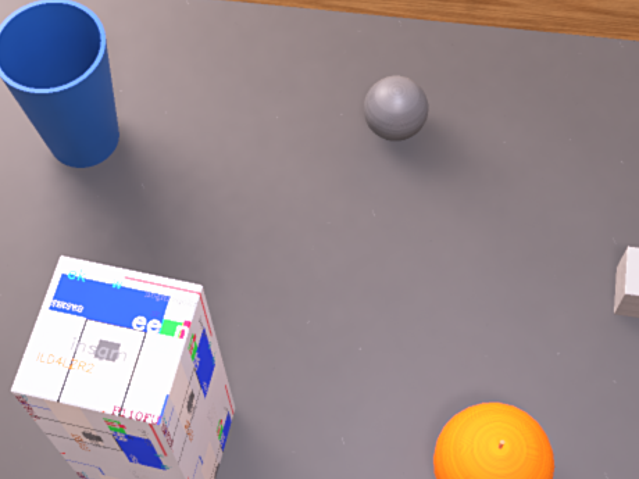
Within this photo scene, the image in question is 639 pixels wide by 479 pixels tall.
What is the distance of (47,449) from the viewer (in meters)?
0.732

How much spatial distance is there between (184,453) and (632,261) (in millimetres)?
326

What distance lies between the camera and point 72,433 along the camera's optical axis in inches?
23.32

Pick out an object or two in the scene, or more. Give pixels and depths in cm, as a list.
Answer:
- ball [396, 108]: 79.4 cm
- box [129, 385]: 54.4 cm
- cup [54, 60]: 79.8 cm

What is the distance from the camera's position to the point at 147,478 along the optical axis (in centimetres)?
64.4

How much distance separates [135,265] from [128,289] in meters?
0.225

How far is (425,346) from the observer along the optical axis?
759 millimetres

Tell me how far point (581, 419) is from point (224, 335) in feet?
0.790

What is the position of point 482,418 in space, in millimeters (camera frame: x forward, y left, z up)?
(672, -96, -106)

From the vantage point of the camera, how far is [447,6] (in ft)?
4.448

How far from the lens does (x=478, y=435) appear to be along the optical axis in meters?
0.665

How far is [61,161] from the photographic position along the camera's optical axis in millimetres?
826

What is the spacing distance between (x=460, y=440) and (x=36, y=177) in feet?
1.204

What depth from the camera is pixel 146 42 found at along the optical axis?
876 mm

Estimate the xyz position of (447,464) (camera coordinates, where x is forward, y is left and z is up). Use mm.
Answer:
(669, -76, -133)
